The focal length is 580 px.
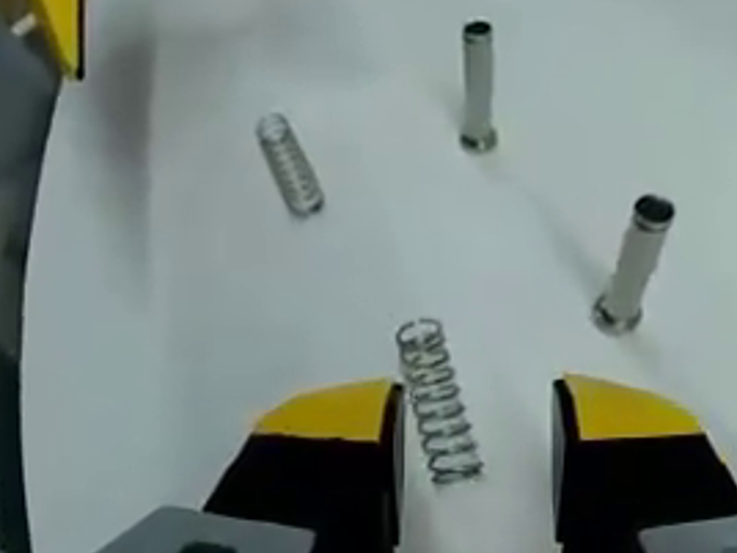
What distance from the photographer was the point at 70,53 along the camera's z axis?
173 millimetres

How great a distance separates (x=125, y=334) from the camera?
0.21m

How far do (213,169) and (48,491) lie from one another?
155 mm

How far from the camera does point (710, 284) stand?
18.7 cm

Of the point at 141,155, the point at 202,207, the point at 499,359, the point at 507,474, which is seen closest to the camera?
the point at 507,474

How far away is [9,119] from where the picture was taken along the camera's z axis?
27.1cm

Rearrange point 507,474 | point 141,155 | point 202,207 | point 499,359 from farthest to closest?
point 141,155, point 202,207, point 499,359, point 507,474

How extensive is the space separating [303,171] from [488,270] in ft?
0.28

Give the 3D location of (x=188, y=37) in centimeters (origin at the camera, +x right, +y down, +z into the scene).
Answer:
(-11.3, -13.8, 32.2)

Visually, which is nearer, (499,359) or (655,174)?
(499,359)

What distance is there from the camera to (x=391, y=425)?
10.0 centimetres

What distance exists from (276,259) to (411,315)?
0.06 meters

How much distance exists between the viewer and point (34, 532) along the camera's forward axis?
0.17 m

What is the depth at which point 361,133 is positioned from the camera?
25.4 centimetres

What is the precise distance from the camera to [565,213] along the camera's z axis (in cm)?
21.5

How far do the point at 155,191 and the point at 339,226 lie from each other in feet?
0.29

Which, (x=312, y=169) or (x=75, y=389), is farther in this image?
(x=312, y=169)

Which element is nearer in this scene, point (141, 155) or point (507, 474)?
point (507, 474)

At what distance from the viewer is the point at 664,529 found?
6.1 centimetres

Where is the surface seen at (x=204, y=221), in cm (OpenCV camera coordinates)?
(-6.8, -2.0, 23.6)

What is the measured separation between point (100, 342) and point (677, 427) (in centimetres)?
19.4

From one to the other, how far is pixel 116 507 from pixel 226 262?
4.04 inches

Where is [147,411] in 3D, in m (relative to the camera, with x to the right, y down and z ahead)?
(-0.076, 0.050, 0.190)
